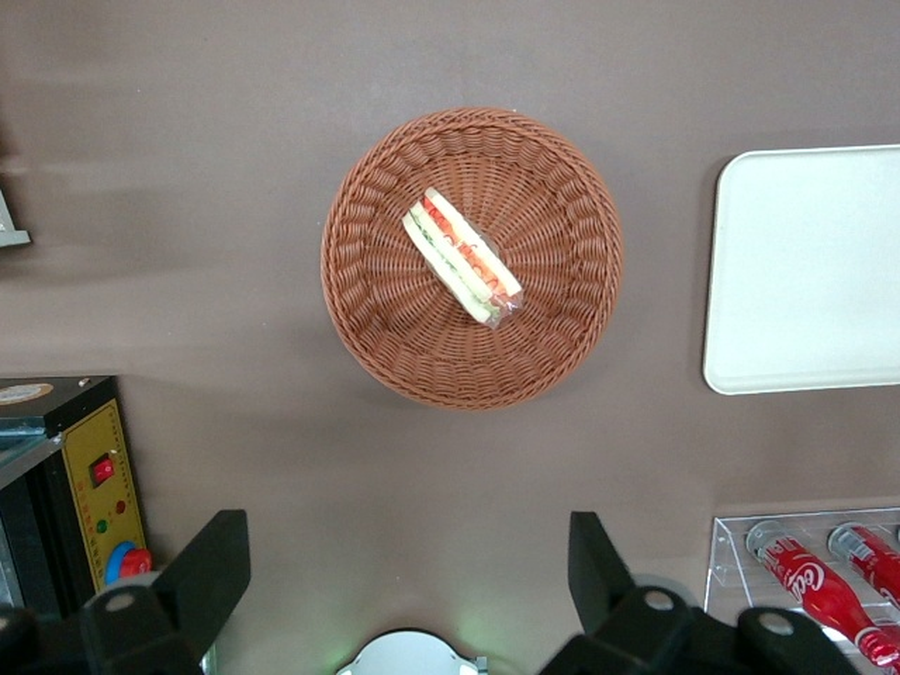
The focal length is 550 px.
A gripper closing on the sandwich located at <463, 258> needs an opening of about 2.0 in.
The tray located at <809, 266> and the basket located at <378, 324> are 18.7 in apart.
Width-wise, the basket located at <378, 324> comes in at 11.4 in.
